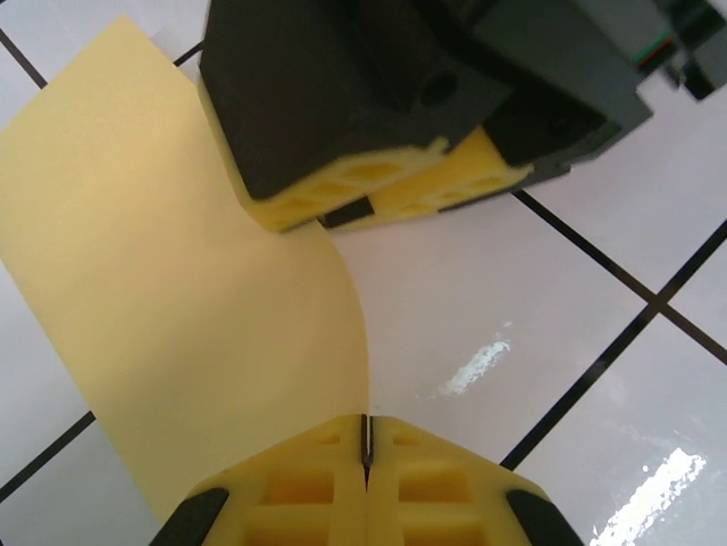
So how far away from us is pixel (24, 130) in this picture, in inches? 7.0 inches
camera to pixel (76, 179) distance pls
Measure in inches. 6.7 inches
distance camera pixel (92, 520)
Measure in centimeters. 13.7 centimeters
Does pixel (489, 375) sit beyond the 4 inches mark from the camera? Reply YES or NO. YES
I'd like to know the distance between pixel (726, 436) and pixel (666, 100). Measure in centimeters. 11.6 centimeters
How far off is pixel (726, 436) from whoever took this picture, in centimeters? 12.6 centimeters
